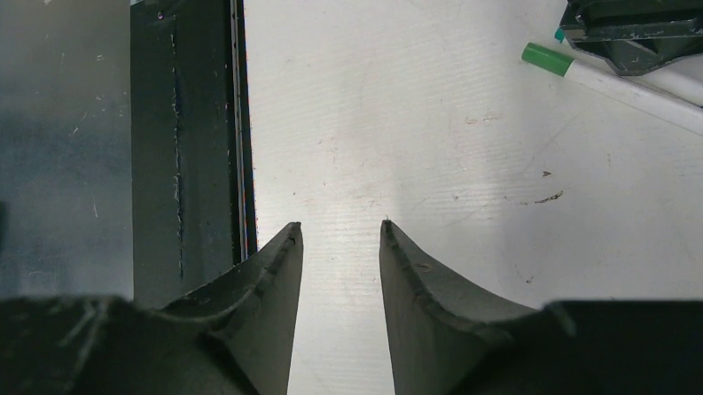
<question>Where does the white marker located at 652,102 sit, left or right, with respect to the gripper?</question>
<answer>right</answer>
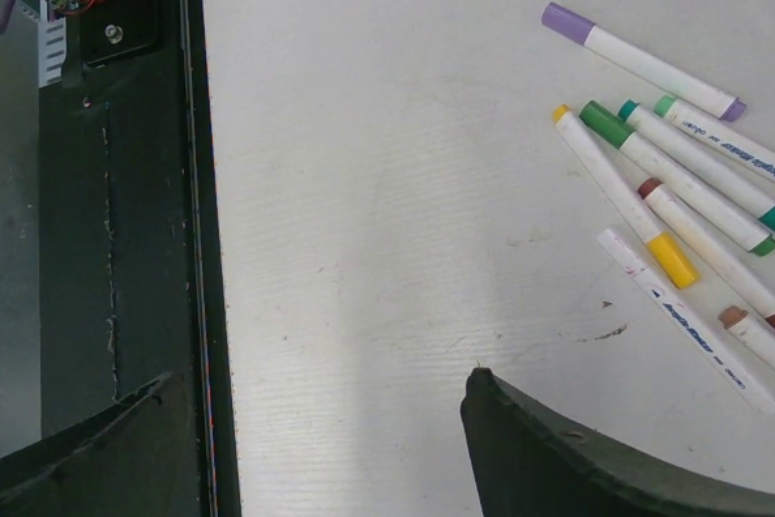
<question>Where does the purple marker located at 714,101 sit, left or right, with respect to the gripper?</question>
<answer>right</answer>
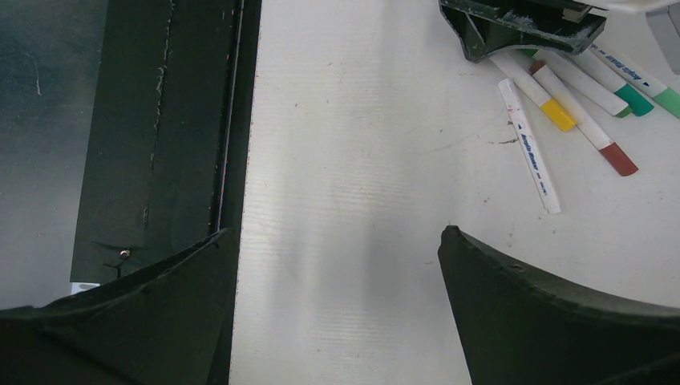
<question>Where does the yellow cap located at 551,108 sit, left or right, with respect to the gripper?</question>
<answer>right</answer>
